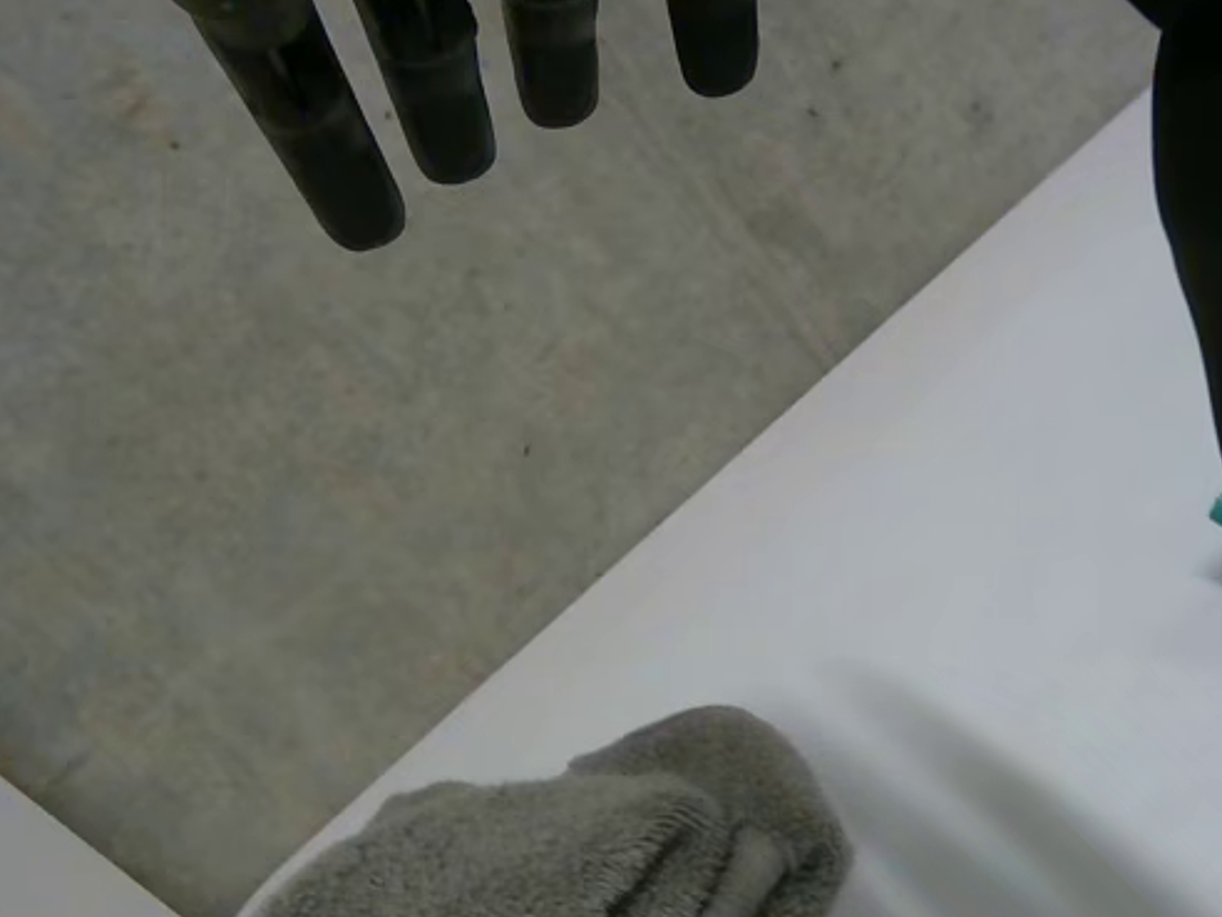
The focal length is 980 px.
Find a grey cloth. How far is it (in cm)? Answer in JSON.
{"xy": [570, 905], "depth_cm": 24.2}
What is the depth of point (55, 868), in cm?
55.4
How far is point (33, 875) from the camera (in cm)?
53.7
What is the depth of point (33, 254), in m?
0.556
